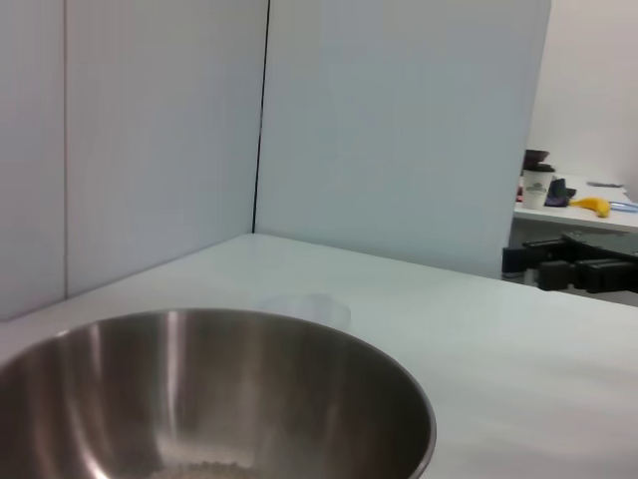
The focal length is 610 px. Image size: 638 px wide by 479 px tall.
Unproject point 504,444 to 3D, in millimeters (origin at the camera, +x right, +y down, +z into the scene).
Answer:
(140, 147, 446)

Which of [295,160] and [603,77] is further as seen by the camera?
[603,77]

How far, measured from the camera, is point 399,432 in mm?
338

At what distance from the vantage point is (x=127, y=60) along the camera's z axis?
2.124ft

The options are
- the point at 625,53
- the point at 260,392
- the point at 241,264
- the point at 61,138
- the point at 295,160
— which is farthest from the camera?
the point at 625,53

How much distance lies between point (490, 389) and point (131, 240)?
0.431 m

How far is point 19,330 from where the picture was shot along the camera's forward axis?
55.5 cm

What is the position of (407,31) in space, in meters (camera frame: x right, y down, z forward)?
(0.135, -0.301, 0.871)

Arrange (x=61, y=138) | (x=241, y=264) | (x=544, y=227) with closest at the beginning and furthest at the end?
1. (x=61, y=138)
2. (x=241, y=264)
3. (x=544, y=227)

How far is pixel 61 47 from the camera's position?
561 mm

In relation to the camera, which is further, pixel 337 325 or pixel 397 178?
pixel 397 178

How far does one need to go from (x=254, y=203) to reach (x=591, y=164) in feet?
6.659

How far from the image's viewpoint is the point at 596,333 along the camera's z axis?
0.691 metres

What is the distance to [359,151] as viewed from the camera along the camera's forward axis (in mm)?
932

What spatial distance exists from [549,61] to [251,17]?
2.015 metres

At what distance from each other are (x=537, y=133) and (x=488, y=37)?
1.917m

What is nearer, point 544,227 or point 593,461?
point 593,461

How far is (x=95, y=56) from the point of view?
60.2cm

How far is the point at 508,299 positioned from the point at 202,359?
19.52 inches

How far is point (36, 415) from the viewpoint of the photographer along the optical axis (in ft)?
1.095

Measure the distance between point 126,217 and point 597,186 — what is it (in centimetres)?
226.5

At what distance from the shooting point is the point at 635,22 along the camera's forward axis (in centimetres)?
240.0

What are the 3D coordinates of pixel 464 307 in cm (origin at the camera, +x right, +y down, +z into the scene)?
(18.3, 7.9, 73.7)
